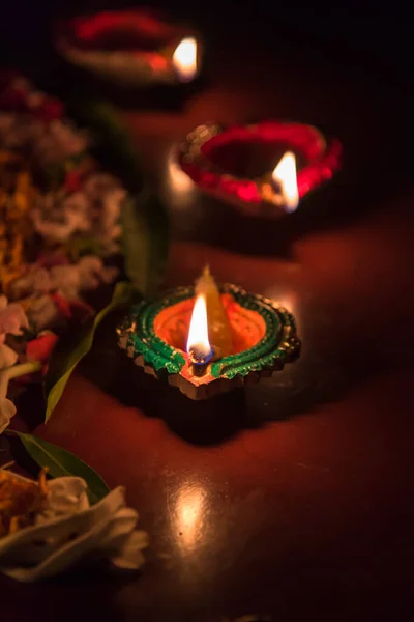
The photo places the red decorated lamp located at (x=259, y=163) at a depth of 58.5 centimeters.
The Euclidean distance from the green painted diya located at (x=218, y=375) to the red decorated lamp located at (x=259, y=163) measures 18.6 centimeters.
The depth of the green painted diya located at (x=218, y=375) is 42.7 centimeters.
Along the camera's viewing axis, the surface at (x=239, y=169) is 58.4 centimeters out.
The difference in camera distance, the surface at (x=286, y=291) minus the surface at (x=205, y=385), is 8.8 centimeters.
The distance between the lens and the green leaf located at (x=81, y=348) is 44.7 centimeters.
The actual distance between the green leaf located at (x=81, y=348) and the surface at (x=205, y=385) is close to 5.3 centimeters.
